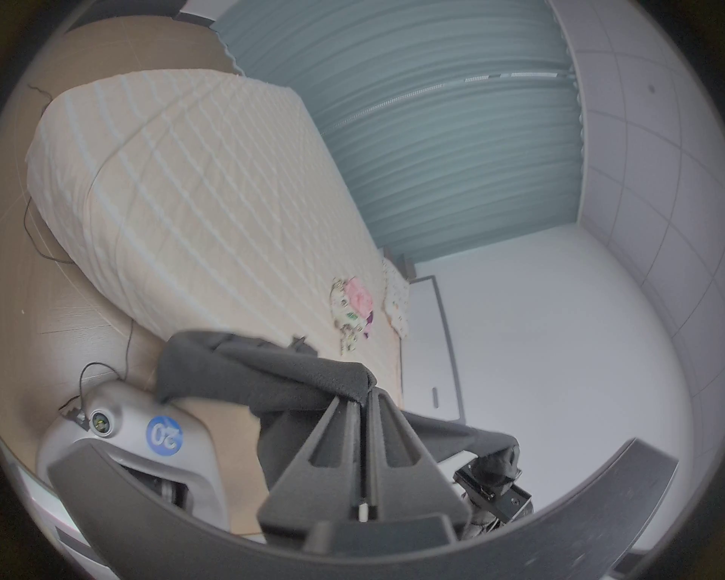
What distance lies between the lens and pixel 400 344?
1673 mm

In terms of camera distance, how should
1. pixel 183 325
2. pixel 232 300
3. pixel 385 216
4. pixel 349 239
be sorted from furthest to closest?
pixel 385 216 → pixel 349 239 → pixel 232 300 → pixel 183 325

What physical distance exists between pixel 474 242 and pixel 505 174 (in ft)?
2.71

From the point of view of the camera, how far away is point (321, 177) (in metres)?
1.01

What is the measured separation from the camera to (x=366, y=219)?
6.569 ft

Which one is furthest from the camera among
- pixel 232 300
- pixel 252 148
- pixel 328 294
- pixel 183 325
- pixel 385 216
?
pixel 385 216

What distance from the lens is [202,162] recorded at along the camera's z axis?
1.130ft

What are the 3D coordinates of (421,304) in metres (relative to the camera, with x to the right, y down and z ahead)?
(0.591, 0.141, 1.880)

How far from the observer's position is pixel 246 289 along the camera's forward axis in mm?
434

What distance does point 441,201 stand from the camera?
70.16 inches

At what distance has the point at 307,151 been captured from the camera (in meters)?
0.92

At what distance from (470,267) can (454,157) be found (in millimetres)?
1121

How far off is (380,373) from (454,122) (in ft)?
6.64

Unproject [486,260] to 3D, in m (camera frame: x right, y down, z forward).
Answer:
(1.372, -0.318, 1.912)

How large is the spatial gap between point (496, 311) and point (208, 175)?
1983 mm

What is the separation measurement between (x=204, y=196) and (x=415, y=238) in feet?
6.77

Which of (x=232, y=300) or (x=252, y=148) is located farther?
(x=252, y=148)

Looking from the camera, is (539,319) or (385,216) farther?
(385,216)

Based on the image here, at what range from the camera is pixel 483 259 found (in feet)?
6.36

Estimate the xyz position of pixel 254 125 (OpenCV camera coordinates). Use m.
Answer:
(-0.398, -0.613, 0.540)

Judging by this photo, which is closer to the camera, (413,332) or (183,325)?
(183,325)

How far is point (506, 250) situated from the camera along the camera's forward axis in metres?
1.88

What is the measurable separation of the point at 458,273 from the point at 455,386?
1181 millimetres
